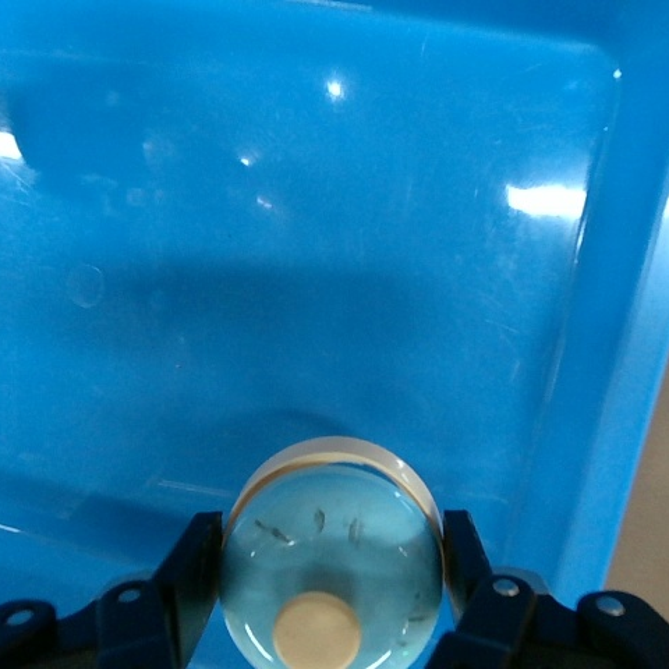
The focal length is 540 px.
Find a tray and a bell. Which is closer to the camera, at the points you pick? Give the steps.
Tray: pixel (643, 361), depth ≈ 15.3 cm
Bell: pixel (333, 551), depth ≈ 12.3 cm
Depths: 12.3 < 15.3
Closer: bell
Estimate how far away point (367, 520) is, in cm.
12.7
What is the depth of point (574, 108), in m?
0.171
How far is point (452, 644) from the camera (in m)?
0.088
